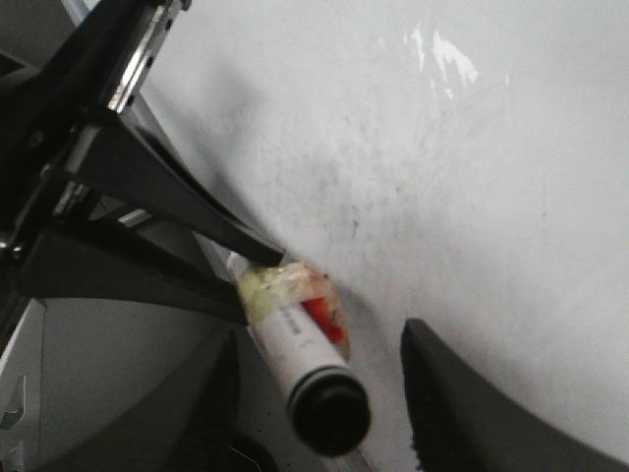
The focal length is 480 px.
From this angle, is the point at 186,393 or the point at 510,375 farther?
the point at 510,375

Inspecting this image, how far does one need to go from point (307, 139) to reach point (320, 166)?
1.6cm

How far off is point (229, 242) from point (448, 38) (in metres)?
0.108

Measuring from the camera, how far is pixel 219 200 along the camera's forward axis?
27.5cm

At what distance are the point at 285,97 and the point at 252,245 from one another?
0.324 feet

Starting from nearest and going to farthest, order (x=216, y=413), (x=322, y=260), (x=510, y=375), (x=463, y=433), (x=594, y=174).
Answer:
(x=463, y=433)
(x=216, y=413)
(x=594, y=174)
(x=510, y=375)
(x=322, y=260)

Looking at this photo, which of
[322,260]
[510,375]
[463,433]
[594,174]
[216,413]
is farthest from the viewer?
[322,260]

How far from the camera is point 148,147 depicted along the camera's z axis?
15.9 centimetres

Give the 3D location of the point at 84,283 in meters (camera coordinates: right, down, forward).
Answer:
(-0.073, 0.018, 0.151)

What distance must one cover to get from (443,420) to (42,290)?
126mm

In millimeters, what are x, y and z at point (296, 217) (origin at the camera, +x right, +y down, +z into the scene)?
(-11, -4, 233)

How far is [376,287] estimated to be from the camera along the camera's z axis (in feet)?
0.668

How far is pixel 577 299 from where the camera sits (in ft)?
0.499

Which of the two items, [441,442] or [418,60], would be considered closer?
[441,442]

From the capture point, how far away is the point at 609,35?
0.143m

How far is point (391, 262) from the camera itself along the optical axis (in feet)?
0.649

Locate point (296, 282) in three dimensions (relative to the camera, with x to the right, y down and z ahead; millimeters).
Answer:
(-7, 17, 143)

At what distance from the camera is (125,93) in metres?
0.163

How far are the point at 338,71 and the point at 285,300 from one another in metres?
0.118

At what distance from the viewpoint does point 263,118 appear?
0.246 meters

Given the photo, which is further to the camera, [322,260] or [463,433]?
[322,260]

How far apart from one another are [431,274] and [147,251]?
0.106m

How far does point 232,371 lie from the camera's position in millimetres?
101
